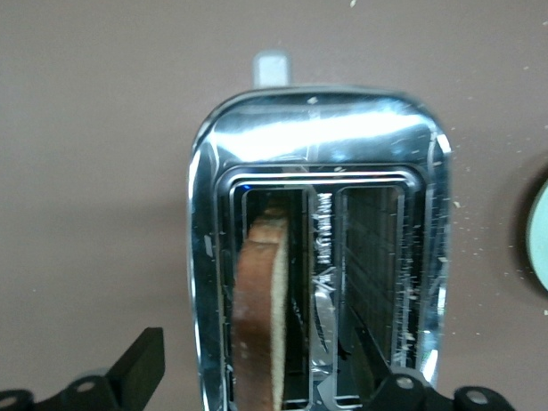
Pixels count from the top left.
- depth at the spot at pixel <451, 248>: 15.6 in
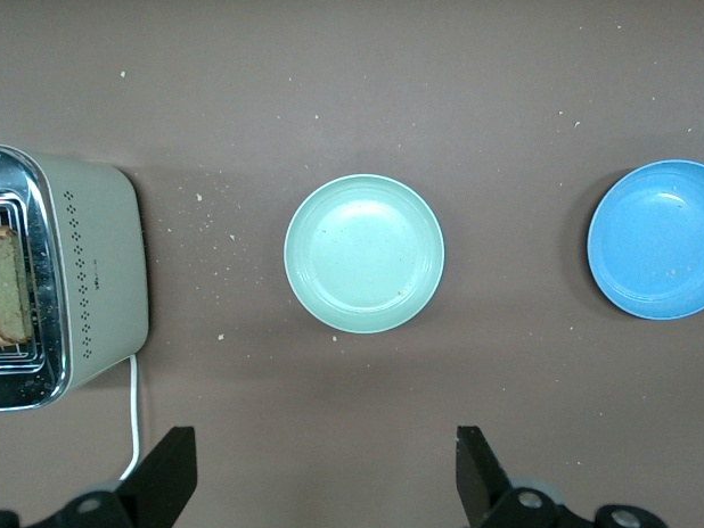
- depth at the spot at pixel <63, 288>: 16.1 in
